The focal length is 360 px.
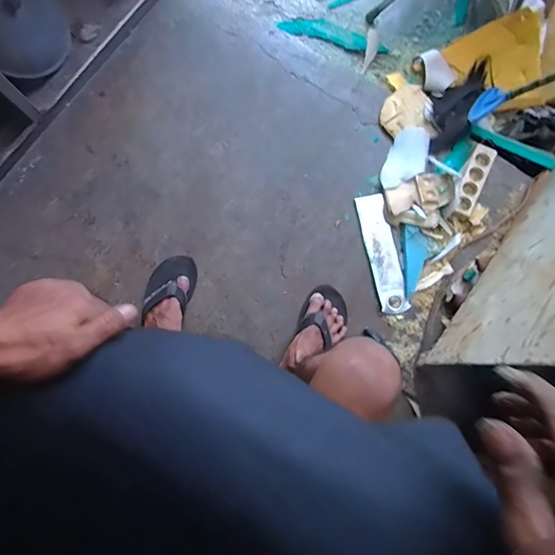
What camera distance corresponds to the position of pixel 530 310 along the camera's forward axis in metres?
0.559

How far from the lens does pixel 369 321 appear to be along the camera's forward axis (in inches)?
34.68

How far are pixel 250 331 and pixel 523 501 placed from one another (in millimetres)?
707

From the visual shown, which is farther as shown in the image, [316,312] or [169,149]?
[169,149]

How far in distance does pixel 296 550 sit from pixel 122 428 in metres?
0.203

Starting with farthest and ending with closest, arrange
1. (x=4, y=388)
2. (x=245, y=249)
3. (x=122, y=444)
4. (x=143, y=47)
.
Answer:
(x=143, y=47) > (x=245, y=249) > (x=122, y=444) > (x=4, y=388)

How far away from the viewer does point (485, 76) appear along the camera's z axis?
3.449ft

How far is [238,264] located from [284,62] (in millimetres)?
593

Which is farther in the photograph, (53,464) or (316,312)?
(316,312)

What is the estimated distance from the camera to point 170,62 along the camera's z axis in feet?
3.340

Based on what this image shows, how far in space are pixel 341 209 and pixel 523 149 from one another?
20.85 inches

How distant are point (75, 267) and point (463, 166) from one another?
1.006 metres

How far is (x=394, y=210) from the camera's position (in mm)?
902

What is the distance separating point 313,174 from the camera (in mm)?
964

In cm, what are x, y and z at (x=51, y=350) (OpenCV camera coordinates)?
(-17.4, 5.6, 27.9)

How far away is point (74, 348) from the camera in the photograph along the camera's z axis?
0.286 metres

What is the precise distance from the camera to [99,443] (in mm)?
364

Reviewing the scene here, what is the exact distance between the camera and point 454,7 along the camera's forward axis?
3.983 feet

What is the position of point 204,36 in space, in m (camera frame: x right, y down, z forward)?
(-0.208, -0.692, 1.040)

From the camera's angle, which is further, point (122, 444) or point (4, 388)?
point (122, 444)

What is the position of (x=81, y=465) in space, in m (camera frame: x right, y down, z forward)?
(-0.191, 0.184, 0.354)

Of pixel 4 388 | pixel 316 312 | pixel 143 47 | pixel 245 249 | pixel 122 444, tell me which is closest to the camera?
pixel 4 388

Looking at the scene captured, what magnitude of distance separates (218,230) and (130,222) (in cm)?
22.9
